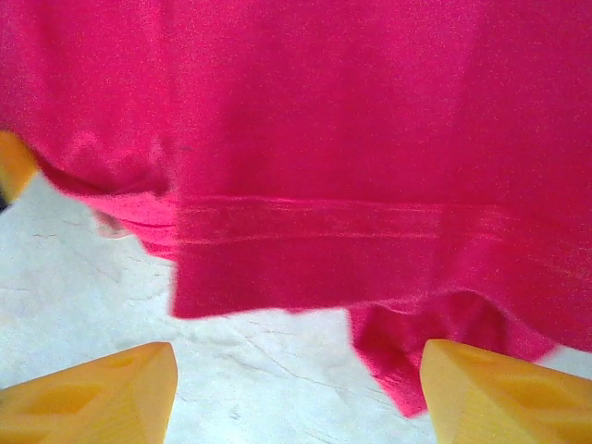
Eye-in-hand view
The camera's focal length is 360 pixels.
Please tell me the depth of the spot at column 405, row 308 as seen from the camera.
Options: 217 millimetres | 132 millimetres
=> 132 millimetres
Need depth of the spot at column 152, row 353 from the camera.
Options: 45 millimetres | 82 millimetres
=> 82 millimetres
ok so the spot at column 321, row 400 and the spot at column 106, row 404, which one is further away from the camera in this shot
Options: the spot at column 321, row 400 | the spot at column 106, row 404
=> the spot at column 321, row 400
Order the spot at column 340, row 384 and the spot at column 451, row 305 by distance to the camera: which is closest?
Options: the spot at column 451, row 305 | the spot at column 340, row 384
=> the spot at column 451, row 305
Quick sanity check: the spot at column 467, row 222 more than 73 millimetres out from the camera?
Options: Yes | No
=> Yes
